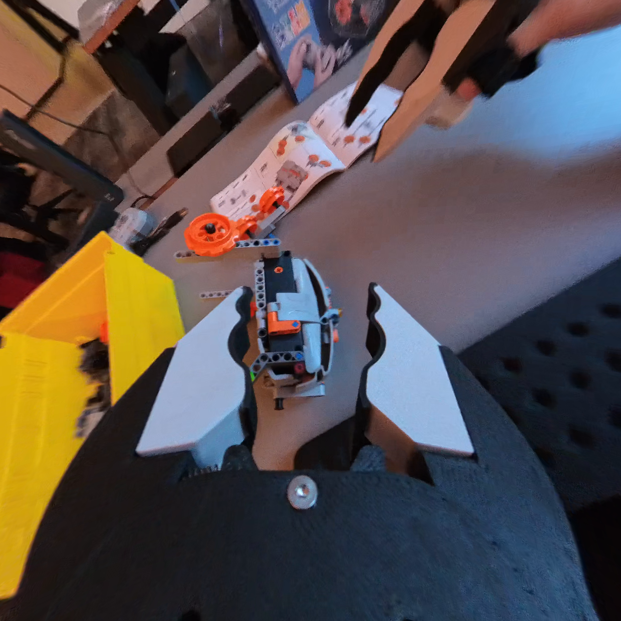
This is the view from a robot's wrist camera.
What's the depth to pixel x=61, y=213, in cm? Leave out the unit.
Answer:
234.5
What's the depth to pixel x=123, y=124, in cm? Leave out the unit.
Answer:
278.6
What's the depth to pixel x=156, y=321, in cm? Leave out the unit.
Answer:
29.8
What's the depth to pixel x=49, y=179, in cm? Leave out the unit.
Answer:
318.3
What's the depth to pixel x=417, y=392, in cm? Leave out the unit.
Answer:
7.4
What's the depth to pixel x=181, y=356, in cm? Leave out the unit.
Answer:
8.7
